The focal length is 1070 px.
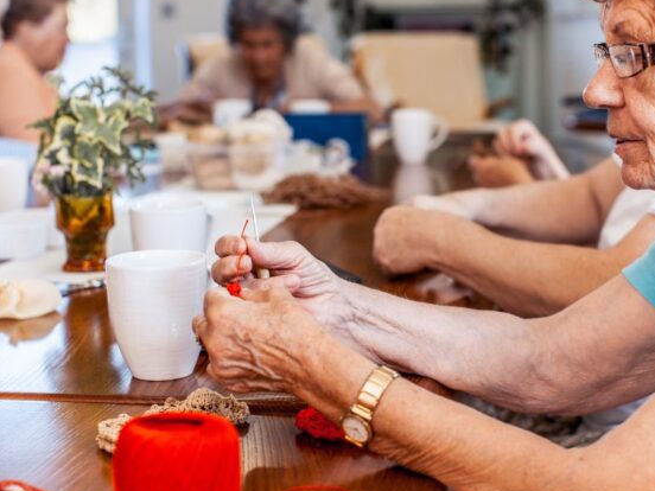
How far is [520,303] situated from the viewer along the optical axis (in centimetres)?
149

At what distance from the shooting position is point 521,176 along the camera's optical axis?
2.29 m

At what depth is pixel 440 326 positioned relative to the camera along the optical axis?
3.83ft

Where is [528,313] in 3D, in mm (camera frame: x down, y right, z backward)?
(97, 285, -1507)

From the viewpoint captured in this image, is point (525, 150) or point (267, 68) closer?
point (525, 150)

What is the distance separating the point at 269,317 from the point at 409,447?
7.1 inches

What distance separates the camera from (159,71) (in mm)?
6773

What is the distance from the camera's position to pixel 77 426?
945mm

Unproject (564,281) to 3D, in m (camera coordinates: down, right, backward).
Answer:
(0.05, 0.32, -1.45)

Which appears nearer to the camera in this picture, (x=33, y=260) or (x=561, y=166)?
(x=33, y=260)

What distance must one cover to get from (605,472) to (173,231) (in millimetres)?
740

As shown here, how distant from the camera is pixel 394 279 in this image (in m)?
1.54

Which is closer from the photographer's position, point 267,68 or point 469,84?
point 267,68

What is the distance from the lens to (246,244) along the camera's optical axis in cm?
108

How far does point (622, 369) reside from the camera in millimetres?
1193

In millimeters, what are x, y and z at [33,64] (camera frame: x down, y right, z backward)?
(-540, -877, -3186)

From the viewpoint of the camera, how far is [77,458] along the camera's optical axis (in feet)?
2.87

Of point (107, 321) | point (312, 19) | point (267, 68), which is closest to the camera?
point (107, 321)

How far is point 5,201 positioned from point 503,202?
2.94ft

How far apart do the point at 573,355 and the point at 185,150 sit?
1452 mm

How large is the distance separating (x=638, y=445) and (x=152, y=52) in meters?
6.27

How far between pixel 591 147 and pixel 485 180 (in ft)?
10.0

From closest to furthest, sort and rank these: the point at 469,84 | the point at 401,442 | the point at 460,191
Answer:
the point at 401,442
the point at 460,191
the point at 469,84
